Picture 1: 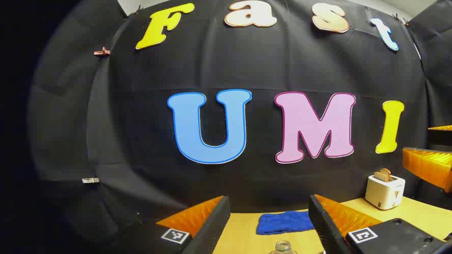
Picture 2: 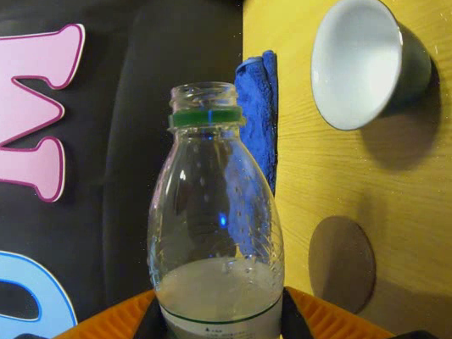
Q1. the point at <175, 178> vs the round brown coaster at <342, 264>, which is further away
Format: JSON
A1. {"answer": "round brown coaster at <342, 264>"}

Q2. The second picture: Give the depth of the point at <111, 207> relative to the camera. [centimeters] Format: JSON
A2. {"answer_cm": 41.9}

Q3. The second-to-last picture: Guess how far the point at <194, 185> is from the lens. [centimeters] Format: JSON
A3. {"answer_cm": 66.0}

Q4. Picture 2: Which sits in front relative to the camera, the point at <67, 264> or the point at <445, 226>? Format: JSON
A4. {"answer": "point at <445, 226>"}

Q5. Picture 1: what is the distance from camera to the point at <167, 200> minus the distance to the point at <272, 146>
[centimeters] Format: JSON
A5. {"answer_cm": 11.7}

